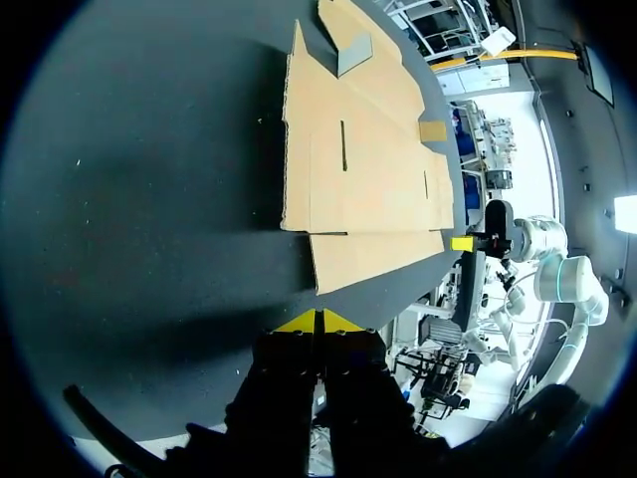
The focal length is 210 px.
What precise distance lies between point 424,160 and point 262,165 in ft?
0.886

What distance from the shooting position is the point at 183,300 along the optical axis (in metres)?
0.080

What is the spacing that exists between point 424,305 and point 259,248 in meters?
1.644

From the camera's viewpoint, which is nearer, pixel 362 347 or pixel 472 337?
pixel 362 347

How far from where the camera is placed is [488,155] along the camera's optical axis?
10.340 feet

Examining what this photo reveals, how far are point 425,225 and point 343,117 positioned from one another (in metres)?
0.194

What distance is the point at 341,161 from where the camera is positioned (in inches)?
5.92

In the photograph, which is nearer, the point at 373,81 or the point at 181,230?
the point at 181,230

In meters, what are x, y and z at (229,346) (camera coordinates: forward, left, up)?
(0.094, 0.049, -0.061)

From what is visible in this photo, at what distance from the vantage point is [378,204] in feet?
0.605

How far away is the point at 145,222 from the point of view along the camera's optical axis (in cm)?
6.8

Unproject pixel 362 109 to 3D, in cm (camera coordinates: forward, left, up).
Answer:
(17.4, -4.1, 11.9)

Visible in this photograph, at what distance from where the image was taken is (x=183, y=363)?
7.5cm

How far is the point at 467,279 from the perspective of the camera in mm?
1063

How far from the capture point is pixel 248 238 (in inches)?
4.11

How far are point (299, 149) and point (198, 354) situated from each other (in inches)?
5.03

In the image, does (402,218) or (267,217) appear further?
(402,218)
